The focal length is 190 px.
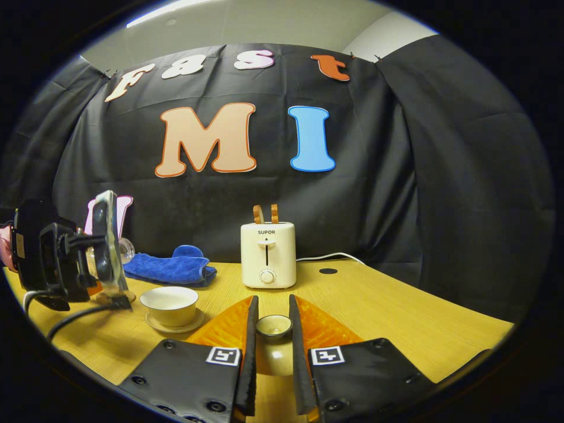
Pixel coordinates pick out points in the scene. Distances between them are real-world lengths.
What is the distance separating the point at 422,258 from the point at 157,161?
1.09m

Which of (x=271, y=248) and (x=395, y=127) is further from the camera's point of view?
(x=395, y=127)

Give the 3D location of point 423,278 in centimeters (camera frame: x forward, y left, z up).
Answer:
(51.7, -52.8, -27.6)

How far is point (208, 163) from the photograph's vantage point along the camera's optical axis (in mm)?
626

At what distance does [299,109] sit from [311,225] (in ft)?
1.72

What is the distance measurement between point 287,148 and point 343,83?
54.7 centimetres

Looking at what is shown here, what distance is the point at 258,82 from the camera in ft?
2.14

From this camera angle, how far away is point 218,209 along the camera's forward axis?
65.0 cm

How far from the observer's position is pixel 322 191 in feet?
2.15

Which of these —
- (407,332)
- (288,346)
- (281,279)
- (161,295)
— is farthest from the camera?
(281,279)

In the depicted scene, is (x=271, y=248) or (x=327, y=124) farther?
(x=327, y=124)

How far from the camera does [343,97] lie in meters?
0.69

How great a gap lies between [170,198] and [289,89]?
0.71 metres

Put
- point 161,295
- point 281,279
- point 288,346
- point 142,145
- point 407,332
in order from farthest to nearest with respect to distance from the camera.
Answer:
1. point 142,145
2. point 281,279
3. point 161,295
4. point 407,332
5. point 288,346

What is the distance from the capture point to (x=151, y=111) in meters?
0.58

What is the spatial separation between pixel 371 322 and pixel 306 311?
20.8 cm

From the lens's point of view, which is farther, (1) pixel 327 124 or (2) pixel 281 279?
(1) pixel 327 124

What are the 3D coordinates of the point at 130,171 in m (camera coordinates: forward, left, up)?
(0.577, 0.616, 0.194)

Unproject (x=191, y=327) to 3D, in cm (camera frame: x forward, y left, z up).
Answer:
(19.7, 12.7, -18.5)

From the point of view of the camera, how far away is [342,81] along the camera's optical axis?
0.70 meters

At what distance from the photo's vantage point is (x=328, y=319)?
95mm

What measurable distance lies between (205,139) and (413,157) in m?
0.80

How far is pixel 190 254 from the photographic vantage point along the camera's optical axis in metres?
0.54
